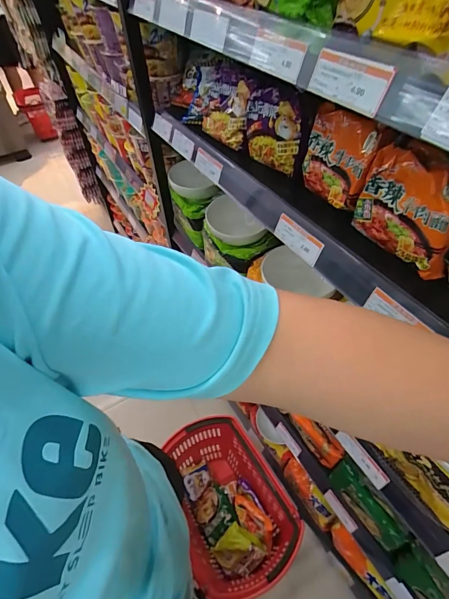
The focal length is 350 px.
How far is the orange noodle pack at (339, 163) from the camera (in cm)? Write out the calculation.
Edges: (357, 114), (322, 198)
Physical size ≈ 13.3 cm
Size in pixels = √((357 - 322)² + (198 - 114)²) = 91 px
Distance = focal length × physical size / size in pixels = 350 × 13.3 / 91 = 51.2 cm
